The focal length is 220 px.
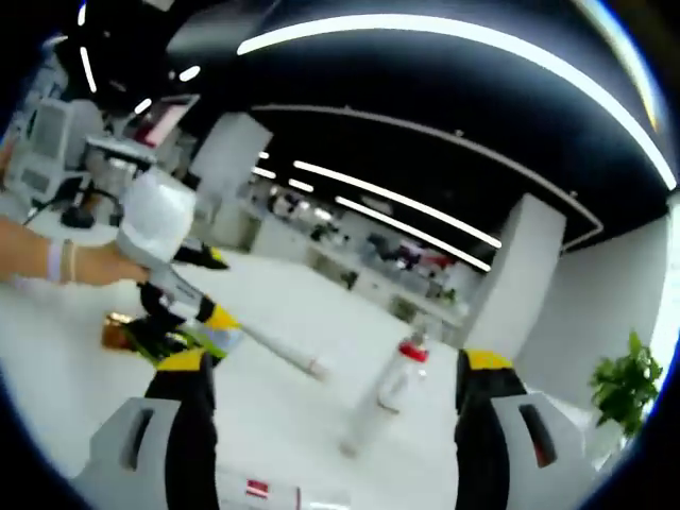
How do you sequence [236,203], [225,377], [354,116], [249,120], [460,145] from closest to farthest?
1. [225,377]
2. [460,145]
3. [354,116]
4. [236,203]
5. [249,120]

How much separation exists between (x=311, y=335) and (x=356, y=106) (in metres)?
3.149

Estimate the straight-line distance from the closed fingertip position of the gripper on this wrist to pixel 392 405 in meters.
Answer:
0.097

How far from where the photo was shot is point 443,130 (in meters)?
2.169

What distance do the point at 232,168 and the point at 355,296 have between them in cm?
430.1

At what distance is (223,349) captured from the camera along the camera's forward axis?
25.7 cm

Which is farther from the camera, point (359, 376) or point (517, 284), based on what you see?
point (517, 284)

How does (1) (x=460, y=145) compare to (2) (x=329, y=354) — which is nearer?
(2) (x=329, y=354)

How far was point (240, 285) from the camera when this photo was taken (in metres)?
0.505

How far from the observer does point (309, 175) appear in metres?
4.968

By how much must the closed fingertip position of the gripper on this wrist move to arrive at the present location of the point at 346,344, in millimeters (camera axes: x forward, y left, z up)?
(345, -11, -144)

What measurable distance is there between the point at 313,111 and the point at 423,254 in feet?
12.123

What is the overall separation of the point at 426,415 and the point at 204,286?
48.5 centimetres

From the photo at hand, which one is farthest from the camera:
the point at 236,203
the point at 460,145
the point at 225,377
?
the point at 236,203

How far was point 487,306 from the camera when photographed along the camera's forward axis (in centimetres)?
206.5

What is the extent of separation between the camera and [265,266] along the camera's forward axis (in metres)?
0.785

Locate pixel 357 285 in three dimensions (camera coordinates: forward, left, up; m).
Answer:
(2.406, -0.221, -0.327)

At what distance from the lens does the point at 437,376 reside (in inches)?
18.96

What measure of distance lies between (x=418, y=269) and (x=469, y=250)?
4.139 feet

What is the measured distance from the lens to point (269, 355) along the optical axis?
303 mm

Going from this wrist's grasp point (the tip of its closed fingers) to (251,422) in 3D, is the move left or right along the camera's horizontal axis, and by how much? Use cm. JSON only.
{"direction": "left", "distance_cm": 9.7}

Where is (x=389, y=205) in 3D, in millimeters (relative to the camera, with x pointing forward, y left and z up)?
(4997, -1201, 1127)

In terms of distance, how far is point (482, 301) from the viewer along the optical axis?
7.408 ft

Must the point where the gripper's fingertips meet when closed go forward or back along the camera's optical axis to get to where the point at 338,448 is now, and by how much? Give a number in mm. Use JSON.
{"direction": "forward", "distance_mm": 49}

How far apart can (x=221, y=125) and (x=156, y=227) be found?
5034 millimetres

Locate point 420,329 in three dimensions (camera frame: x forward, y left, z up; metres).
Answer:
(0.231, -0.093, -0.084)
